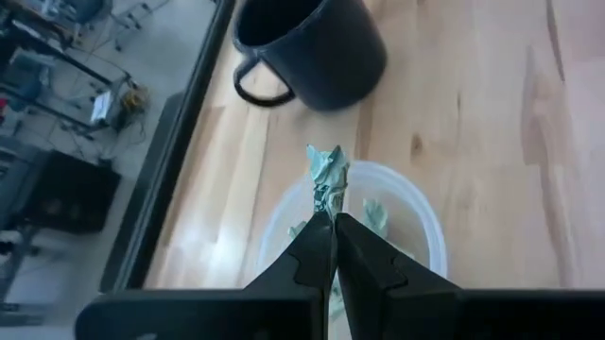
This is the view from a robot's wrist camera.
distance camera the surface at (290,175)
268 mm.
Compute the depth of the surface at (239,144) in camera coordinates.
325 mm.
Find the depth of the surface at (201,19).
2535 mm.
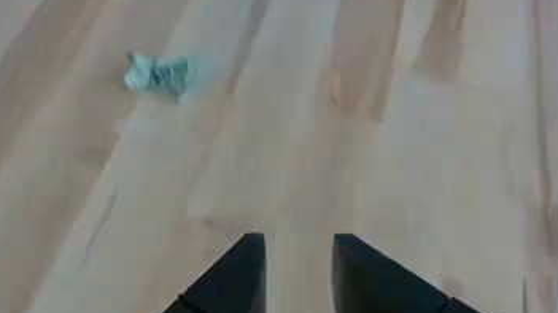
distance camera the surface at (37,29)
287 mm.
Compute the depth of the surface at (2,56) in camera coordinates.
272 mm.
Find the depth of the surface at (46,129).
256 mm.
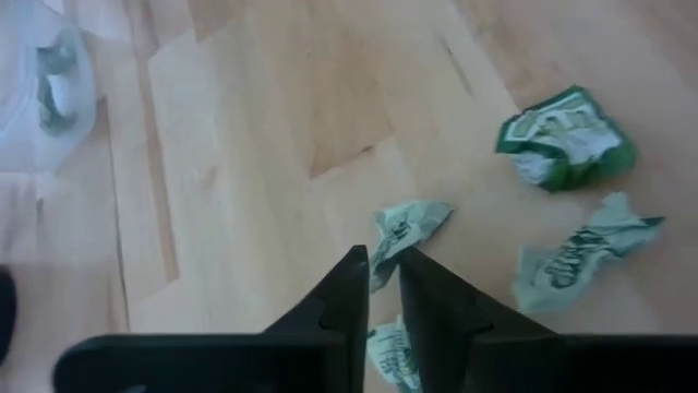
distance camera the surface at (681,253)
101 mm.
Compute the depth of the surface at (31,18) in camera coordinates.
323 mm.
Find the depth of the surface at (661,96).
111 mm.
